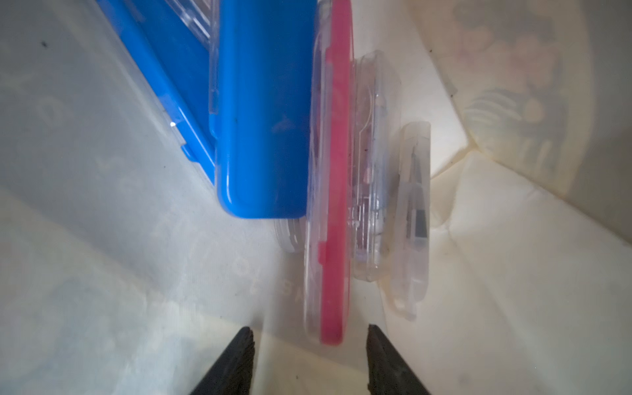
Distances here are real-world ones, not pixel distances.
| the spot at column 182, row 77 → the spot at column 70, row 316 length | 10.0cm |
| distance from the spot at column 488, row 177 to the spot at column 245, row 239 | 17.6cm |
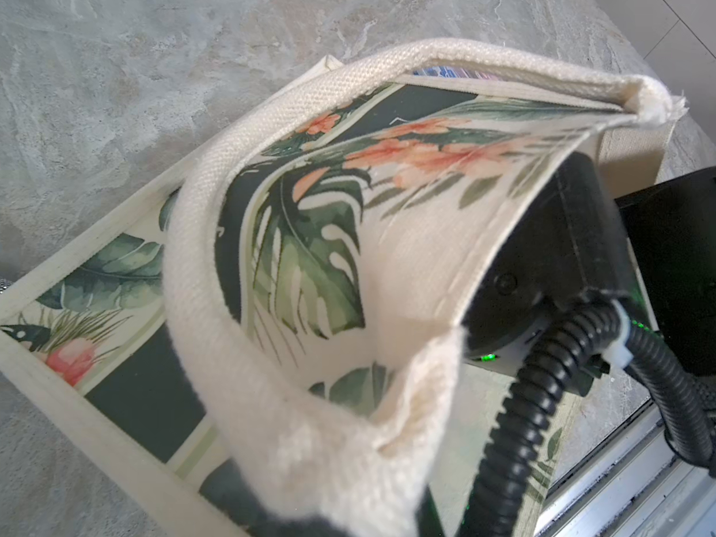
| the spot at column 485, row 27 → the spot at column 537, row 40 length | 8.8cm |
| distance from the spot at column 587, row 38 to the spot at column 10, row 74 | 73.8cm |
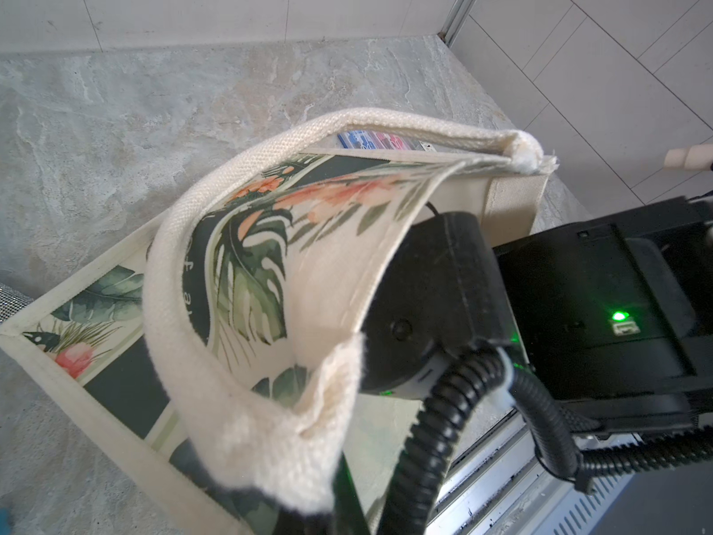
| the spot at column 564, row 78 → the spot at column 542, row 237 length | 79.3cm |
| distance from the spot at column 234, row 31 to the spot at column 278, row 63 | 10.8cm |
